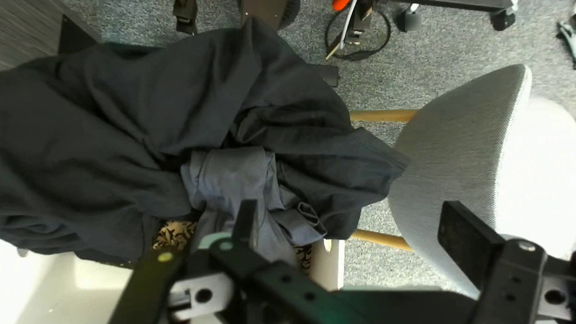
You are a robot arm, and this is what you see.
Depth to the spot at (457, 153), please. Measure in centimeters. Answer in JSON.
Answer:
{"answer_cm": 54.5}
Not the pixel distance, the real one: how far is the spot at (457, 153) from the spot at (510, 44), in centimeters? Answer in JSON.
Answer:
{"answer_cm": 122.4}
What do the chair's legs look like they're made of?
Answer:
They look like they're made of light-colored wood.
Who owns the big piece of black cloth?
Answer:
Can't tell from the photo.
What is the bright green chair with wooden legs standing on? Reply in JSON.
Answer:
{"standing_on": "gray carpet", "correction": "the chair is gray, not bright green"}
